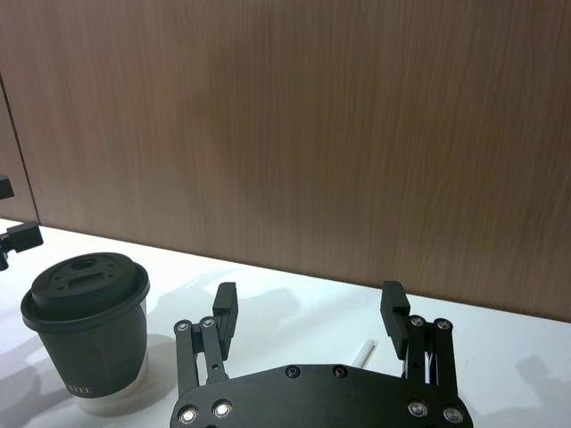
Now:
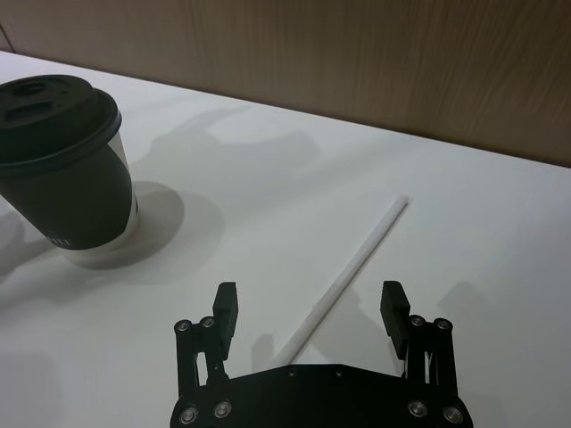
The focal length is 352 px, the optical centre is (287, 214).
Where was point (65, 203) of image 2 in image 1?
[98, 353]
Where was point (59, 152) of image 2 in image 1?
[106, 311]
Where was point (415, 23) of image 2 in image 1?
[362, 208]
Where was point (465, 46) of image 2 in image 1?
[400, 223]
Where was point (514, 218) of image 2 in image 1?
[462, 354]
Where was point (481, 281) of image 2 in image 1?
hidden
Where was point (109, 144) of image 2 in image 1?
[140, 304]
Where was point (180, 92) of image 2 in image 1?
[182, 256]
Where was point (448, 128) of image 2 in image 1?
[401, 281]
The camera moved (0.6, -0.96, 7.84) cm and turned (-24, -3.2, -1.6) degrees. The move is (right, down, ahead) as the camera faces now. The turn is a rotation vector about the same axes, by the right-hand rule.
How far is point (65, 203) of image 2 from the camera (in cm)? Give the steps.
In image 1: (98, 353)
Lens distortion: small
With the camera's turn undone = (98, 353) rotated by (24, 3.2, 1.6) degrees = (133, 193)
Shift in x = 133 - 65 = 68 px
Pixels from centre = 133 - 287 = -154 px
Depth = (focal length × move right - pixels from centre × move ahead) / shift = (352 × 0.6 - (-154) × 7.84) / 68 = (211.2 - (-1207.36)) / 68 = 1418.56 / 68 = 20.9 cm
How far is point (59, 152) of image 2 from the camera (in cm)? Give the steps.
In image 1: (106, 311)
Lens distortion: small
With the camera's turn undone = (106, 311) rotated by (24, 3.2, 1.6) degrees = (133, 156)
Shift in x = 133 - 59 = 74 px
Pixels from centre = 133 - 287 = -154 px
Depth = (focal length × move right - pixels from centre × move ahead) / shift = (352 × 0.6 - (-154) × 7.84) / 74 = (211.2 - (-1207.36)) / 74 = 1418.56 / 74 = 19.2 cm
